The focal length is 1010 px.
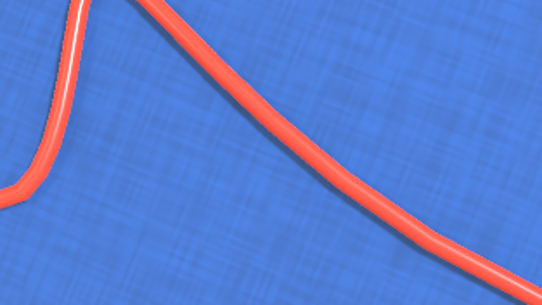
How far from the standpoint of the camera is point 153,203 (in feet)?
0.839

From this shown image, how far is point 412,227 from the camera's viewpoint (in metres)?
0.246

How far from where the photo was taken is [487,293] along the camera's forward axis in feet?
0.813

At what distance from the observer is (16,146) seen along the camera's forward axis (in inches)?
10.23

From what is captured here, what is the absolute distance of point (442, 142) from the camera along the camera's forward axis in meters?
0.253

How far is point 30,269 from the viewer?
0.838 ft

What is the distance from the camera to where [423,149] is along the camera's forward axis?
25.3cm
